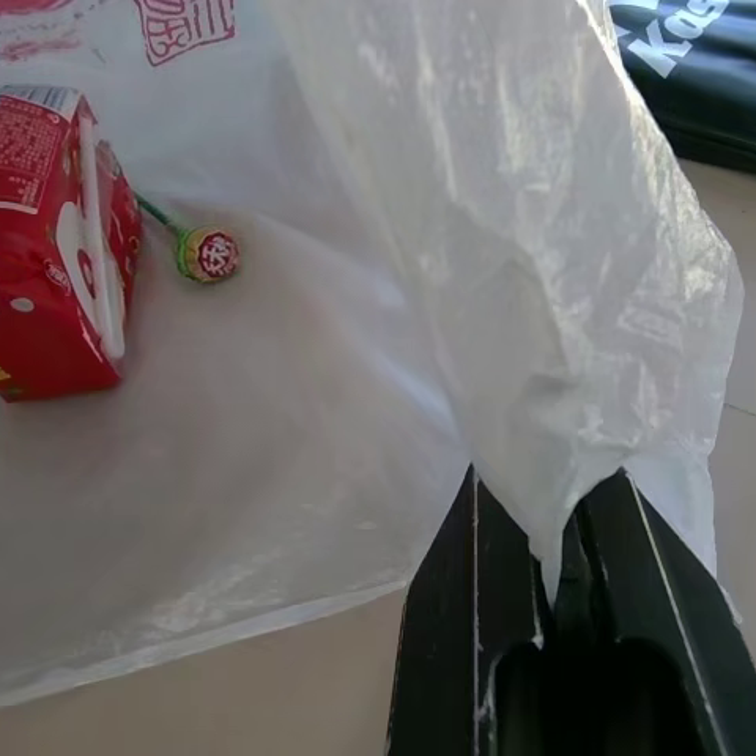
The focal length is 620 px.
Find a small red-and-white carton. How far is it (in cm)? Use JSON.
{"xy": [44, 244], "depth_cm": 18.5}
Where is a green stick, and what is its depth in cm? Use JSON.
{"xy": [205, 251], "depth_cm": 24.2}
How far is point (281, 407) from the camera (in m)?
0.222
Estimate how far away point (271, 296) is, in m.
0.249
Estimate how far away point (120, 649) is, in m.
0.177
